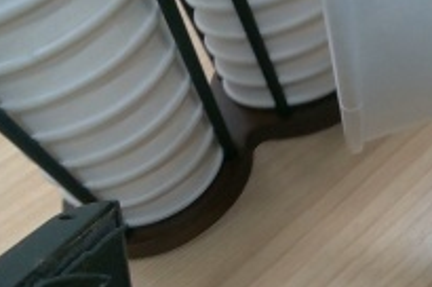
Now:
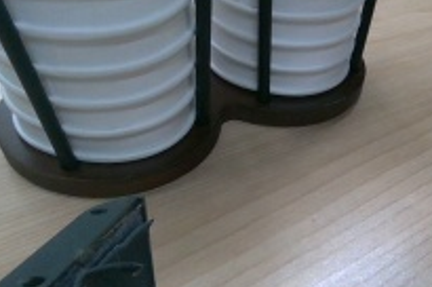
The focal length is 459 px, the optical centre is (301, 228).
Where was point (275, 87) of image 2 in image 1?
[292, 98]
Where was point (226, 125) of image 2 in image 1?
[257, 150]
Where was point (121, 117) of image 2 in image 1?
[148, 181]
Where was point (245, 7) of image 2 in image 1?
[234, 34]
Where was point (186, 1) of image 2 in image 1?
[170, 57]
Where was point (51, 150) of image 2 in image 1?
hidden
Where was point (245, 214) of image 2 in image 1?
[287, 236]
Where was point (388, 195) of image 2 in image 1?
out of view
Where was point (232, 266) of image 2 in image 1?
out of view
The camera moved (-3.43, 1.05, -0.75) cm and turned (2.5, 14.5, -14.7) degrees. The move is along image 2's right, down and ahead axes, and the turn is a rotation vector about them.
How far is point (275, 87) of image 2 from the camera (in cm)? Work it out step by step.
Same point in image 1: (292, 98)
Lens distortion: small
With the camera's turn undone = (292, 98) rotated by (-2.5, -14.5, 14.7) degrees = (207, 103)
Shift in x = 207 - 275 = -68 px
Pixels from centre = 207 - 301 = -94 px
Depth = (focal length * move right - pixels from centre * move ahead) / shift = (459 * (-3.43) - (-94) * (-0.75)) / (-68) = (-1574.37 - 70.5) / (-68) = -1644.87 / (-68) = 24.2 cm
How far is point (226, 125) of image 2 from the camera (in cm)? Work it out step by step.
Same point in image 1: (257, 150)
Lens distortion: small
With the camera's turn undone = (257, 150) rotated by (-2.5, -14.5, 14.7) degrees = (157, 142)
Shift in x = 157 - 226 = -69 px
Pixels from centre = 157 - 301 = -144 px
Depth = (focal length * move right - pixels from centre * move ahead) / shift = (459 * (-3.43) - (-144) * (-0.75)) / (-69) = (-1574.37 - 108) / (-69) = -1682.37 / (-69) = 24.4 cm
